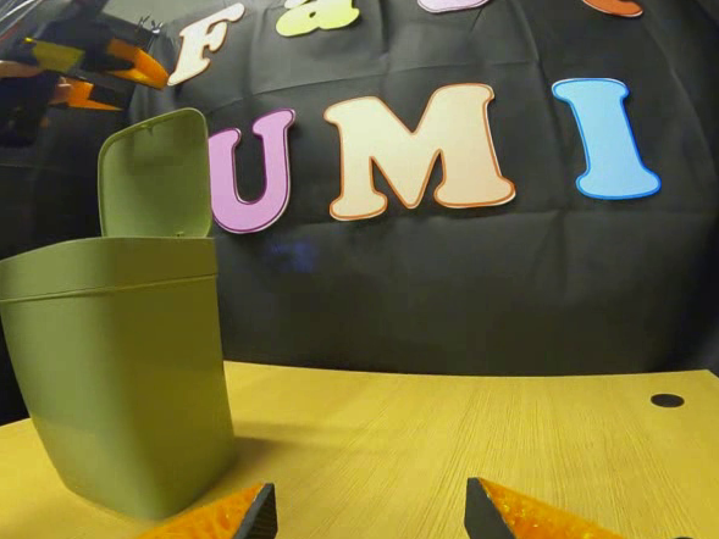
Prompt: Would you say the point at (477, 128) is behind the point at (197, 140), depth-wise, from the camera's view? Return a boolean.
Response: True

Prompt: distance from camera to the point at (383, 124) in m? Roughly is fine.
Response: About 0.76 metres.

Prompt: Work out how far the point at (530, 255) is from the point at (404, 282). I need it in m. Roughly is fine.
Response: About 0.24 metres.

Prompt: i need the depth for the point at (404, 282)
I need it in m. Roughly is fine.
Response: About 0.73 metres.

